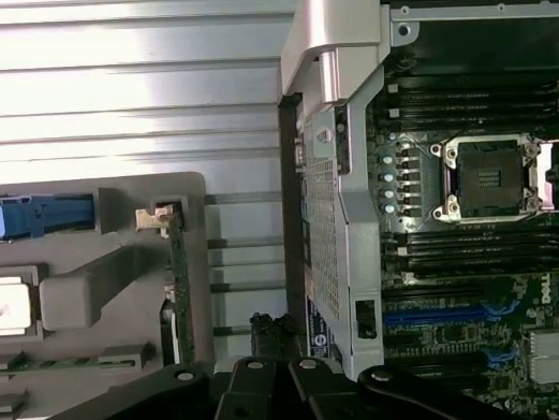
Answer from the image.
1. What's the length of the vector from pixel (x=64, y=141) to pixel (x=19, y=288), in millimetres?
132 mm
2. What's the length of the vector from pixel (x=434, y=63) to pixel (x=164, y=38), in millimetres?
227 mm
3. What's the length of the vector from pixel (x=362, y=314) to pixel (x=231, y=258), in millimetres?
184 mm
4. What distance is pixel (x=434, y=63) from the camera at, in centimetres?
33.4 cm
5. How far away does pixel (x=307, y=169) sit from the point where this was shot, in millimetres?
326 mm
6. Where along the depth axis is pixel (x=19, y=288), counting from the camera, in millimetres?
341 mm
